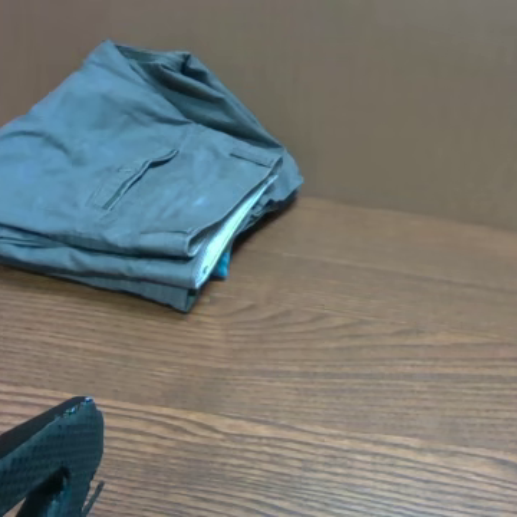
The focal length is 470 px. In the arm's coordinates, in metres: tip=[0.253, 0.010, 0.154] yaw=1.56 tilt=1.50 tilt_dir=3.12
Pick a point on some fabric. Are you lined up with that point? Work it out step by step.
Fabric: pixel (105, 194)
Where the gripper would land, going straight down: below the picture
Offset right in the picture ≈ -0.175 m
Offset up in the picture ≈ 0.308 m
Picture right, in the arm's axes = (cos(yaw), sin(yaw)) = (cos(1.56), sin(1.56)) = (0.011, 1.000)
Picture up, in the arm's axes = (-sin(yaw), cos(yaw)) = (-1.000, 0.011)
Move = offset right * picture right + offset up * picture up = -0.175 * (0.011, 1.000) + 0.308 * (-1.000, 0.011) = (-0.310, -0.172) m
New position = tip + move = (0.253, 0.010) + (-0.310, -0.172) = (-0.057, -0.162) m
Distance to move = sqrt((-0.310)^2 + (-0.172)^2) = 0.355 m
Lined up (within 0.02 m)? 0.355 >= 0.02, so no
